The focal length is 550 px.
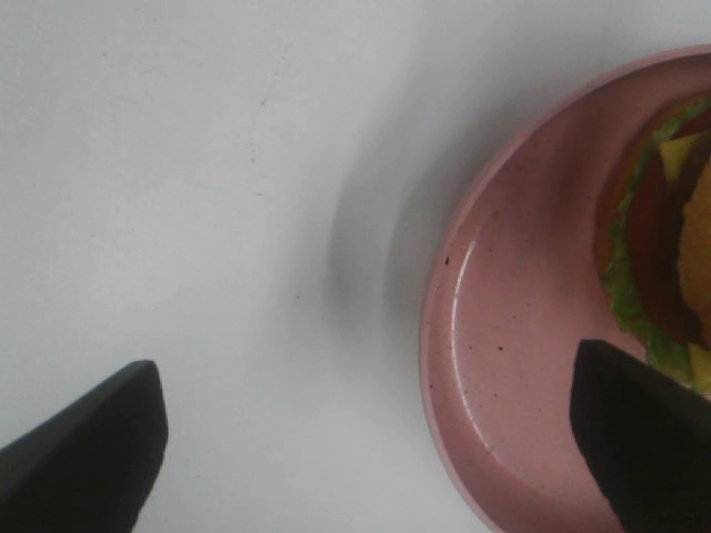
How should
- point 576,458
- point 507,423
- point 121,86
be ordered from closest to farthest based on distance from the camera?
point 576,458, point 121,86, point 507,423

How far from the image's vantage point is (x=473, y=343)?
0.734ft

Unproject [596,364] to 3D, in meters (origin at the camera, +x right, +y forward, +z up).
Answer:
(0.049, 0.115, -0.024)

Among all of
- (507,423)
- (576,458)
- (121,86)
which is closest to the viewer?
(576,458)

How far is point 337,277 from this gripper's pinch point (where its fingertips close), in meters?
0.10

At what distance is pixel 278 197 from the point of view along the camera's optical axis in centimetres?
20.8

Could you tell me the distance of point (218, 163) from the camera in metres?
0.20

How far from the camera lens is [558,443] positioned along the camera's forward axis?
0.383 ft

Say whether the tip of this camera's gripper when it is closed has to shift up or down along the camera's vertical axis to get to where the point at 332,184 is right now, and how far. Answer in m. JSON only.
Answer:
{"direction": "up", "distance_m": 0.054}

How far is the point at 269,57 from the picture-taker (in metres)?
0.20

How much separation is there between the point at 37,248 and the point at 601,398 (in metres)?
0.19

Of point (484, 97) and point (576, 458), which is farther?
point (484, 97)

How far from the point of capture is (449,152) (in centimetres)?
21.2

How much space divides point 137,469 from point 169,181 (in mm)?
117

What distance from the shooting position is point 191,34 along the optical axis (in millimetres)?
197

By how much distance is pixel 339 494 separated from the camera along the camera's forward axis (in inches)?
8.96

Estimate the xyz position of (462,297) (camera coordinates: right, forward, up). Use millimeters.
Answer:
(42, 220, -20)

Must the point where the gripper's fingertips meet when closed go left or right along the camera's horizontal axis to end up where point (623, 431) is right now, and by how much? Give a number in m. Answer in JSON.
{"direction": "right", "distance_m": 0.045}

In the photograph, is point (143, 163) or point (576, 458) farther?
point (143, 163)

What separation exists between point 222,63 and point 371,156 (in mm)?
62

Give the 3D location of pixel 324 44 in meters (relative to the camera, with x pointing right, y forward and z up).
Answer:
(-0.011, 0.202, 0.073)

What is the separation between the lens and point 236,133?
203mm

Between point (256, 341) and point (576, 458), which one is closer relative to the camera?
point (576, 458)

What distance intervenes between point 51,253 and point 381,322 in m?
0.12

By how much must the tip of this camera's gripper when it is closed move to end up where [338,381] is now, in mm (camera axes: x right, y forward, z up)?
(-7, 100, -22)

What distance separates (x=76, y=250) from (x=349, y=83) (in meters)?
0.12

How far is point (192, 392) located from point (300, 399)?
0.136 ft
